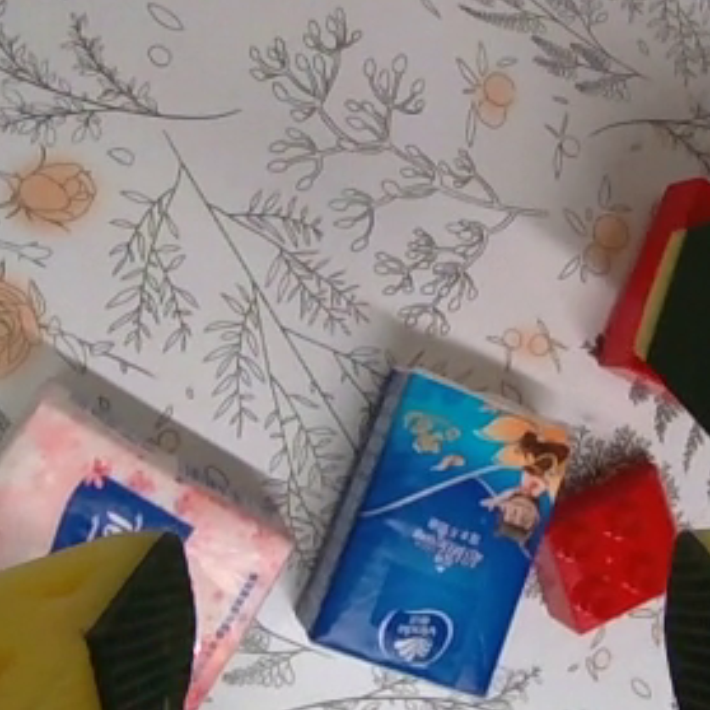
width of the blue packet in scene (centimetres): 6
the small red brick distance from viewpoint (centimetres): 28
sensor-to-blue packet distance (centimetres): 26
